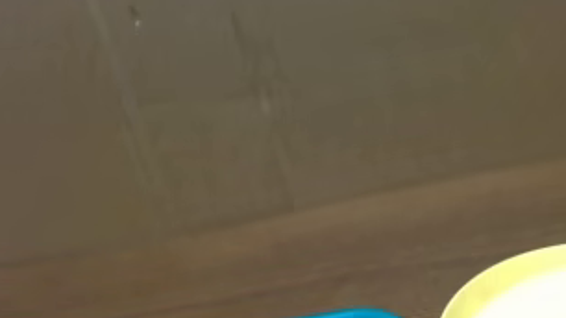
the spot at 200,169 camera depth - 66.4 centimetres
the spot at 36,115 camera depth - 68.3 centimetres
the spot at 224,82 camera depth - 62.2 centimetres
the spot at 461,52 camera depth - 56.1 centimetres
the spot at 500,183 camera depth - 56.0 centimetres
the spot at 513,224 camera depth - 48.2 centimetres
